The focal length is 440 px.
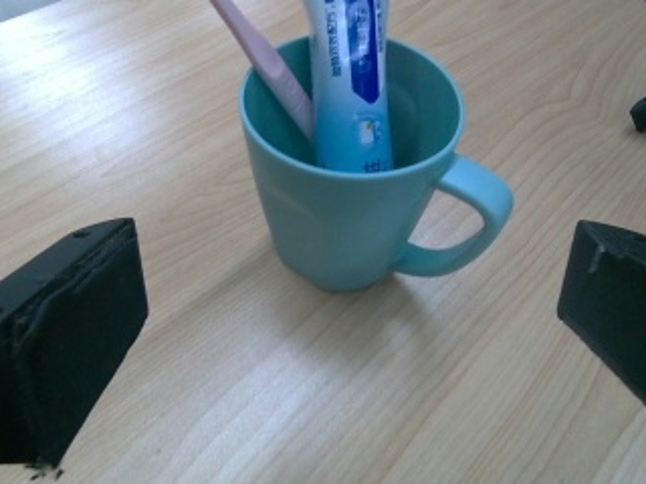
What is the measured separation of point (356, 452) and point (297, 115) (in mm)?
151

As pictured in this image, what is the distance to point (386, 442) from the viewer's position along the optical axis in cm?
19.5

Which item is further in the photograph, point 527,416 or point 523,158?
point 523,158

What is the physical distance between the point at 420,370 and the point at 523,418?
51 mm

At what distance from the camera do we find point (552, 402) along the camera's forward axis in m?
0.207

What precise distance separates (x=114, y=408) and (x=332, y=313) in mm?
112

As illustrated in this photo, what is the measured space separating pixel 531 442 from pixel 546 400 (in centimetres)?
2.2

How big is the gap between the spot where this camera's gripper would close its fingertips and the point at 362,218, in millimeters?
59

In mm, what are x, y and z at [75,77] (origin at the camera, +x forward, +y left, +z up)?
(323, 184, 123)

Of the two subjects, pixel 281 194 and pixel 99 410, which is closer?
pixel 281 194

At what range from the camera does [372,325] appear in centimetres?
22.5

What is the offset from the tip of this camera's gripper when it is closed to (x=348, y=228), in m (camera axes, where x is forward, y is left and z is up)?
(0.065, 0.000, 0.012)

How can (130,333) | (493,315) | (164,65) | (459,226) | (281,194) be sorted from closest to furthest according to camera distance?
(130,333), (281,194), (493,315), (459,226), (164,65)

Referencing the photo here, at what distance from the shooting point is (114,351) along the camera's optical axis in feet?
0.266

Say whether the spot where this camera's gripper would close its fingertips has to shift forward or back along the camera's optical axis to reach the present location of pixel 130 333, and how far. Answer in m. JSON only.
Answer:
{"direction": "back", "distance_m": 0.026}

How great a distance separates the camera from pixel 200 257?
24.4 cm

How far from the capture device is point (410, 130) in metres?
0.210

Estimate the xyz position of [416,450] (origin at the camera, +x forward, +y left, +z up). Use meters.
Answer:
(0.193, -0.042, -0.093)

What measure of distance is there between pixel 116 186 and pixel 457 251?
205 millimetres

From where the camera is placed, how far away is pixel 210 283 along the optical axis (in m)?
0.235

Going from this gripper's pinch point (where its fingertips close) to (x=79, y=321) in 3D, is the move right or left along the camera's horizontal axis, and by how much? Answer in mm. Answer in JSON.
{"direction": "left", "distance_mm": 51}

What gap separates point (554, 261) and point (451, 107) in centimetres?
12.7

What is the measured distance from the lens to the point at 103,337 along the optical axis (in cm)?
7.8

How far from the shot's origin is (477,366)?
215mm

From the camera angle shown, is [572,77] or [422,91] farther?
[572,77]

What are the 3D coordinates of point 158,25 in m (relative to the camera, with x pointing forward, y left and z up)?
(0.363, 0.138, 0.182)

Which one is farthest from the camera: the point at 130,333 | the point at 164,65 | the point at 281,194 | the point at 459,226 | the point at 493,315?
the point at 164,65
